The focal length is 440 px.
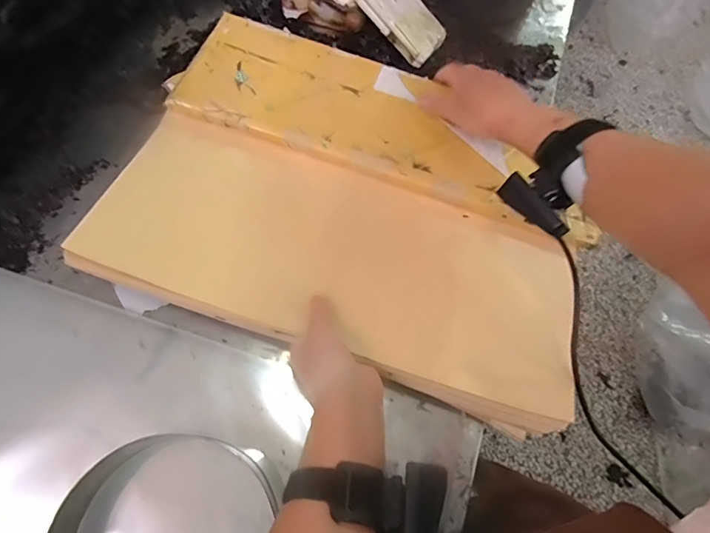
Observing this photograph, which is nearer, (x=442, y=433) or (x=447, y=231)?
(x=442, y=433)

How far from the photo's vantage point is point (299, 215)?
1.554 ft

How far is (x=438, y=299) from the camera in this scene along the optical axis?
0.45m

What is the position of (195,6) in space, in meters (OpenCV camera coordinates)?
(-0.221, -0.359, 0.602)

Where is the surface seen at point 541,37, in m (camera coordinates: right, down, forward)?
(0.263, -0.324, 0.641)

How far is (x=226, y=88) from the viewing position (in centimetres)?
51.5

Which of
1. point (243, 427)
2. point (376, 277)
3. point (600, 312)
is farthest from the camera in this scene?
point (600, 312)

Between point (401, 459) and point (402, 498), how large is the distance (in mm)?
108

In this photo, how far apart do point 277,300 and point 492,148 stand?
0.30 metres

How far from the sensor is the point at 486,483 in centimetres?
44.5

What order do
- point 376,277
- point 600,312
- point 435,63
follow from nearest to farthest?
point 376,277
point 435,63
point 600,312

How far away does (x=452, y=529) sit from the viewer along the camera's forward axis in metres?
0.40

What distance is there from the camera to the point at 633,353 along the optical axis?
47.75 inches

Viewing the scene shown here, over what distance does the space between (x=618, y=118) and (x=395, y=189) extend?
1.40 meters

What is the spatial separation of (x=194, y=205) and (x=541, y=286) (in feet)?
1.22

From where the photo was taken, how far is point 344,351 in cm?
37.4

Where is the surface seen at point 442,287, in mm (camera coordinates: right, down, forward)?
(89, 21, 456)

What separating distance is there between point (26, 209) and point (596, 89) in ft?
5.70

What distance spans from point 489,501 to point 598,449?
0.85 m

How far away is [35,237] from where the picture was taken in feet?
1.50

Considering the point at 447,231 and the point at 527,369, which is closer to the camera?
the point at 527,369

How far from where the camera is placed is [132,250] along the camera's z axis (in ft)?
1.36

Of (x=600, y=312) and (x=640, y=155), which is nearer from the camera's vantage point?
(x=640, y=155)
